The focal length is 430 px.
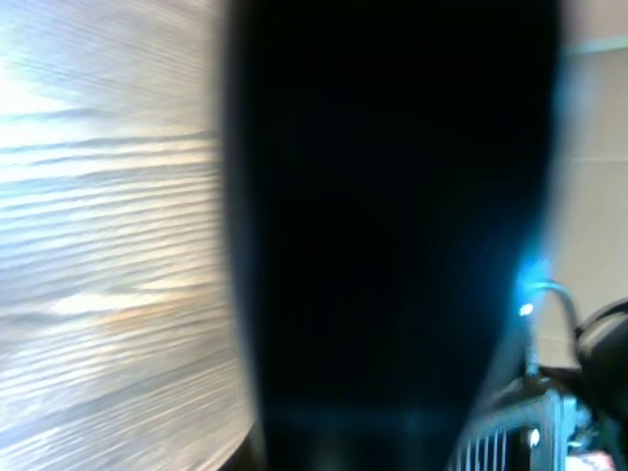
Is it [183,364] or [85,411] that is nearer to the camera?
[85,411]

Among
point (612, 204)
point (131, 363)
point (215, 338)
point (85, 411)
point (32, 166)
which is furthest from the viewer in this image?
point (612, 204)

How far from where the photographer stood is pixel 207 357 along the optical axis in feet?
1.21

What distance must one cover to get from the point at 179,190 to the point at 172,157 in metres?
0.03

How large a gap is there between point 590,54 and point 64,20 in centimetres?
93.3

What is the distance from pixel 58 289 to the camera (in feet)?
0.87

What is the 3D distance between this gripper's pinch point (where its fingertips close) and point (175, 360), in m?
0.28

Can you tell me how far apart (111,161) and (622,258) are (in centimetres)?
94.0

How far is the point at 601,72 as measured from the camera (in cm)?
82.2

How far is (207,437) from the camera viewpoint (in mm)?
70

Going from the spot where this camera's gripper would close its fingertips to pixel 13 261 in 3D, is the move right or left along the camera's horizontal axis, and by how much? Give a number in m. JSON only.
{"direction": "left", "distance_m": 0.173}

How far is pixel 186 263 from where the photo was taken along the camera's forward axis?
34.4cm

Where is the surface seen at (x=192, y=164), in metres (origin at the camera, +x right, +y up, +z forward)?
(-0.097, 0.057, 0.344)

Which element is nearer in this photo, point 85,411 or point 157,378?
point 85,411

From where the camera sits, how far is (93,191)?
10.97 inches

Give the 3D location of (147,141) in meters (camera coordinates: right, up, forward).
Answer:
(-0.120, 0.067, 0.308)

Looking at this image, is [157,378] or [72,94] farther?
[157,378]

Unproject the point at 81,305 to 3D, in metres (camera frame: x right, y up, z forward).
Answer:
(-0.151, -0.045, 0.277)

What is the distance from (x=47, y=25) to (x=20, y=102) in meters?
0.05

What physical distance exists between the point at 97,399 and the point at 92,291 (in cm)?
7.6

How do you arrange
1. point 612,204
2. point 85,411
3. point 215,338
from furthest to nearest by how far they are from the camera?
point 612,204
point 215,338
point 85,411

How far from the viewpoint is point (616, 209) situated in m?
0.83

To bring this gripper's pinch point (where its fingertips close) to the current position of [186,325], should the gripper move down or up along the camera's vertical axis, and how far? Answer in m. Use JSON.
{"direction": "down", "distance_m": 0.039}

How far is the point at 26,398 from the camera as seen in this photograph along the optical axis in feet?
0.83

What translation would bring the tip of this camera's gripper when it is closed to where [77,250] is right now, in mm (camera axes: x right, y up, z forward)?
(-152, 24, 178)

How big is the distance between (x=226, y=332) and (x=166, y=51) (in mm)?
238

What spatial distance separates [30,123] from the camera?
0.25 metres
